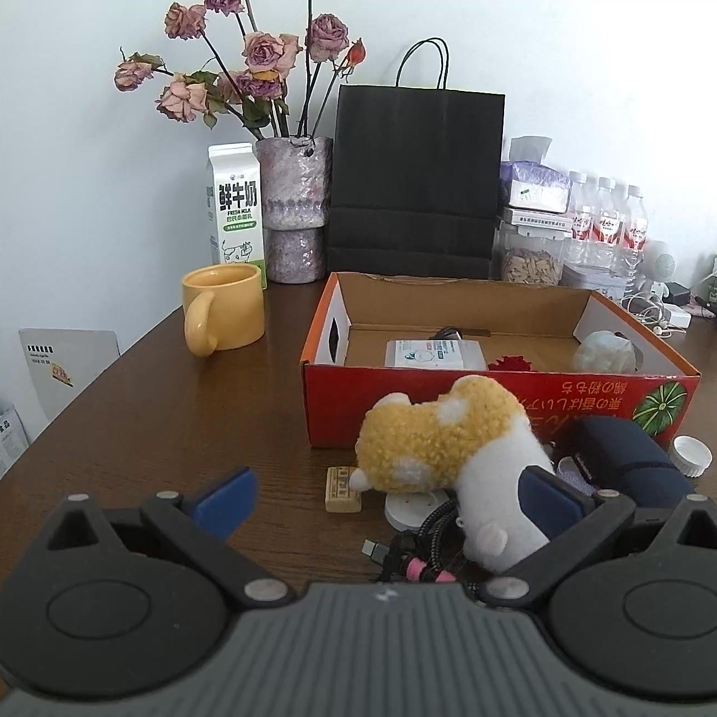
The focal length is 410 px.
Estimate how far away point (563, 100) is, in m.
0.577
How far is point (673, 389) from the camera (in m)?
0.283
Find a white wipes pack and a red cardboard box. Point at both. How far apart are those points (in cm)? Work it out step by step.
White wipes pack: pixel (435, 353), depth ≈ 34.8 cm
Red cardboard box: pixel (551, 392), depth ≈ 27.9 cm
Gap in the image plane ≈ 8.3 cm
Depth gap = 34.8 − 27.9 = 6.9 cm
Straight-line distance = √(gap in the image plane² + depth gap²) = √(8.3² + 6.9²) = 10.8 cm
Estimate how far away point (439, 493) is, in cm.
25.0
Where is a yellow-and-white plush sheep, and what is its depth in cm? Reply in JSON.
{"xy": [446, 447], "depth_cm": 22.3}
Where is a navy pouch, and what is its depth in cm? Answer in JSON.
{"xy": [628, 458], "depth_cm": 22.9}
